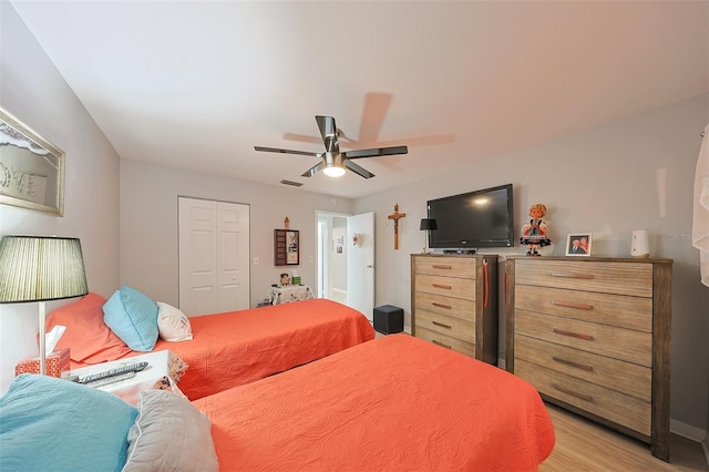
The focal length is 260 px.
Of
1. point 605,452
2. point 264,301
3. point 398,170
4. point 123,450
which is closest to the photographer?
point 123,450

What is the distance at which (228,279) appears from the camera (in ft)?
12.6

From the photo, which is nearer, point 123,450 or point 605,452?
point 123,450

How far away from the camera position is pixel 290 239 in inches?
178

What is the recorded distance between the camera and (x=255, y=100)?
1.85 meters

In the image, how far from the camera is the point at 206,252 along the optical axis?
3.67 metres

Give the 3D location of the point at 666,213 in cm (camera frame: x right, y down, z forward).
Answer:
(241, -18, 199)

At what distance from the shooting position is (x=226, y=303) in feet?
12.5

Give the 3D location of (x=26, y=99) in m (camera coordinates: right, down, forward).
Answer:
(-1.60, -0.67, 1.26)

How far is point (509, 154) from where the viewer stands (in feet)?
9.70

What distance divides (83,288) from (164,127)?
5.73 ft

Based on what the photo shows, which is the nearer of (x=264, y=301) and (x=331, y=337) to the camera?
(x=331, y=337)

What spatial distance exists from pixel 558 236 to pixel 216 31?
318cm

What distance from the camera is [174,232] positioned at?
3.46 metres

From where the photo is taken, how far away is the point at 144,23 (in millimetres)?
1241

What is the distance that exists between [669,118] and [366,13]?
8.14 feet

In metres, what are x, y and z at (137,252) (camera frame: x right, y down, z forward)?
(-2.69, 0.20, 3.21)

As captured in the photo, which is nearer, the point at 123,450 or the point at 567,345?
the point at 123,450

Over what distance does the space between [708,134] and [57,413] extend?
10.2 ft

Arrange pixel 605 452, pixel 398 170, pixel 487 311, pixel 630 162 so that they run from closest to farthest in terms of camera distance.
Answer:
pixel 605 452
pixel 630 162
pixel 487 311
pixel 398 170

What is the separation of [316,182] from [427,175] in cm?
170

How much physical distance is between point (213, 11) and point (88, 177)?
1.84 meters

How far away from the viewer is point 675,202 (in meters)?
1.96
